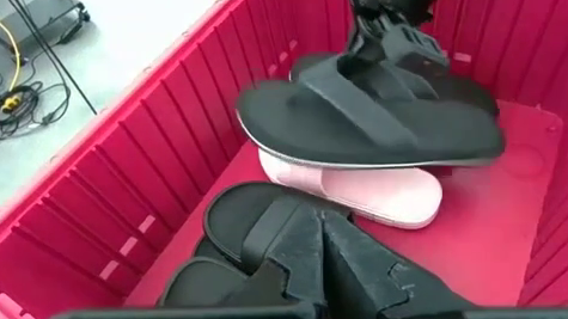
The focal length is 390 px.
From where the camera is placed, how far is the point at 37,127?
2244 millimetres

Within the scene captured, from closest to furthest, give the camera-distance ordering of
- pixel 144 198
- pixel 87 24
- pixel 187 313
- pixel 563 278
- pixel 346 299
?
1. pixel 187 313
2. pixel 346 299
3. pixel 563 278
4. pixel 144 198
5. pixel 87 24

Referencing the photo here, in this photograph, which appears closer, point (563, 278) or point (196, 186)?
point (563, 278)

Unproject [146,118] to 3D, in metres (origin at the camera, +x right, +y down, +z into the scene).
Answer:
(-0.143, -0.042, 0.401)

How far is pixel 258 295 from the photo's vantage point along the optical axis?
61 millimetres

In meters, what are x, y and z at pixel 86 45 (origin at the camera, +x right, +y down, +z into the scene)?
(-1.391, -0.800, 2.697)

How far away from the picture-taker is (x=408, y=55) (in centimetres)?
32.5

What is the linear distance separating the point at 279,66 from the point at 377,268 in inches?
21.79

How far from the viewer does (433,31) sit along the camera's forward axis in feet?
1.74

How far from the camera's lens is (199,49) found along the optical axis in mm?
434

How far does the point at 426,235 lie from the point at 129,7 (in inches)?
120.89

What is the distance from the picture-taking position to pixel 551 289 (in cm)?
31.0

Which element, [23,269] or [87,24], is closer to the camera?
[23,269]

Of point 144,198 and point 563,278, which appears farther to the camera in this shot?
point 144,198

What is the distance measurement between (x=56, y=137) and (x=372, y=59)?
7.286 feet

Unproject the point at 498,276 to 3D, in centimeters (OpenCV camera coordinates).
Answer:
(22.8, 12.5, 41.0)

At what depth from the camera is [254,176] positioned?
0.55 meters

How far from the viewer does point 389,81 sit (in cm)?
44.0

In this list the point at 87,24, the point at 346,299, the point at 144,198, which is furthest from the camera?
the point at 87,24

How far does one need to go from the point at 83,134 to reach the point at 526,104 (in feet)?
1.83

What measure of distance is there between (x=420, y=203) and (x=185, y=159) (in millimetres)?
282

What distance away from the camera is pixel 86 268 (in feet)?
1.30

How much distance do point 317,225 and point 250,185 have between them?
1.001 feet
